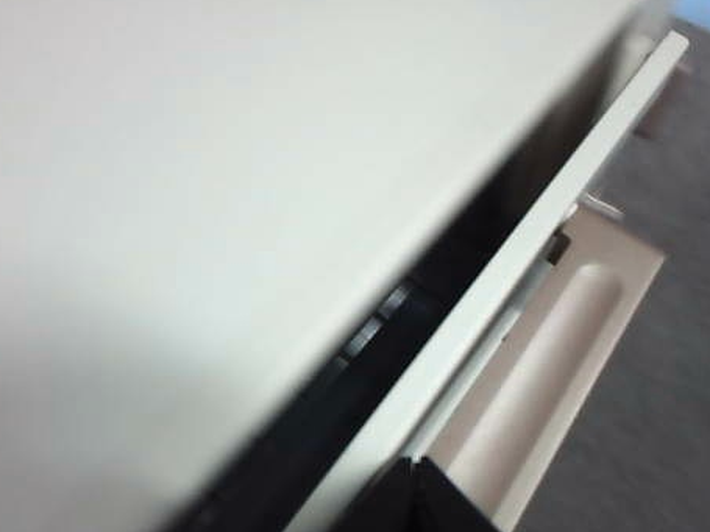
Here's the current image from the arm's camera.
Input: Give the along-axis distance from the fingertip plane to the handle near (556, 376). (Unit: millimeters)
Output: 38mm.
Input: Is the handle near (556, 376) on the left or right of the gripper as seen in the photo?
Output: Right.
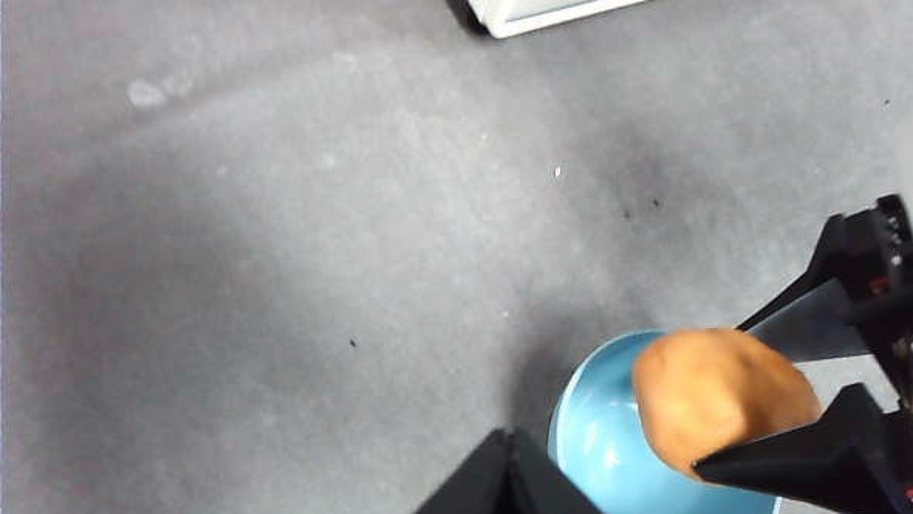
Input: Give the along-axis distance from the fingertip plane to the bowl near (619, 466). (Unit: millimeters)
Output: 223mm.
Input: Is the bowl on the left or right of the gripper as seen in the photo?
Output: Right.
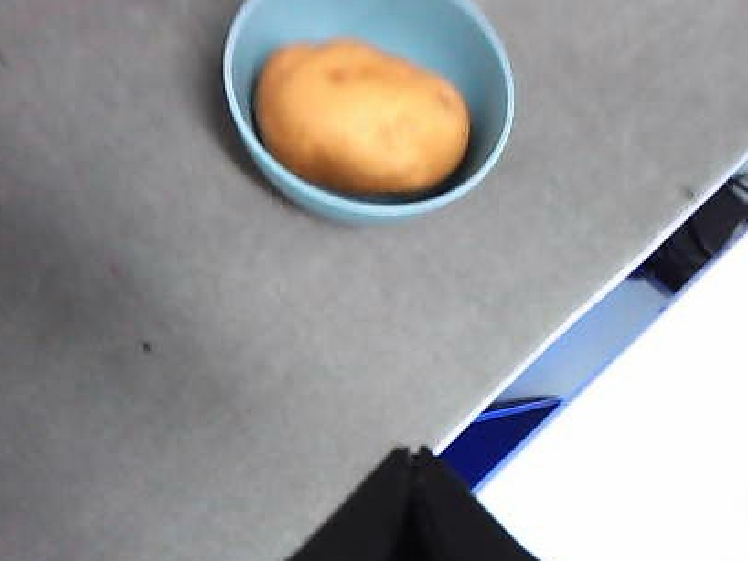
Input: Give the along-axis distance from the fingertip plane to the bowl near (434, 22). (Unit: millimeters)
Output: 287mm.
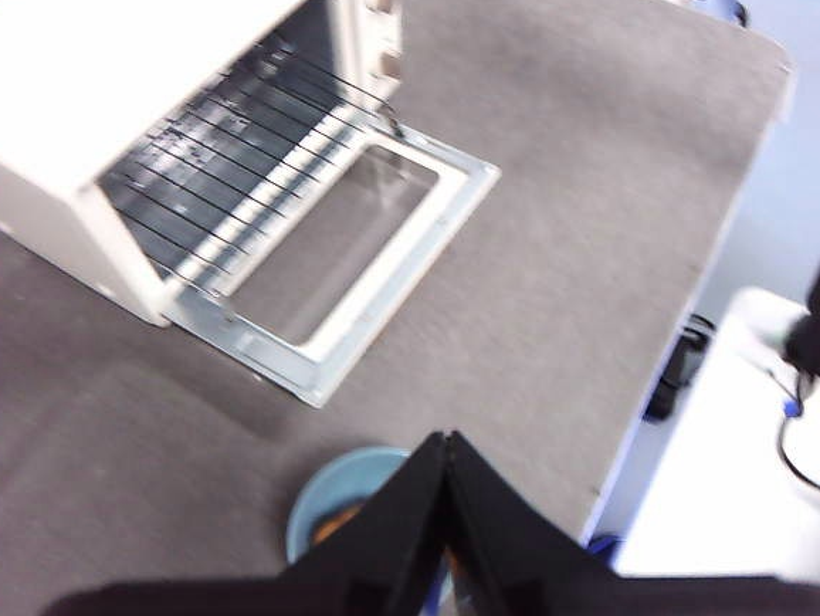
Input: Give the along-axis distance from the fingertip plane to the bowl near (342, 501). (Unit: millimeters)
Output: 301mm.
